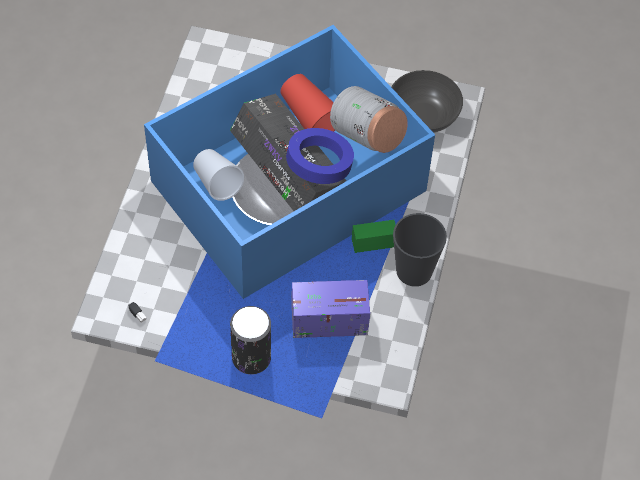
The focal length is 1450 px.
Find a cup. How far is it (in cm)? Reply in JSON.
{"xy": [419, 243], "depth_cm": 251.6}
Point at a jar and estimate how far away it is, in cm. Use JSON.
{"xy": [368, 119], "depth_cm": 245.5}
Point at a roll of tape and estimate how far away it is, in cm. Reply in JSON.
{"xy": [317, 170], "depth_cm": 244.4}
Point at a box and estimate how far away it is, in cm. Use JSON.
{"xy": [270, 146], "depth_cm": 251.5}
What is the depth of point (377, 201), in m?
2.53
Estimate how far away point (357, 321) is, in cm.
241.5
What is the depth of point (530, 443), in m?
3.23
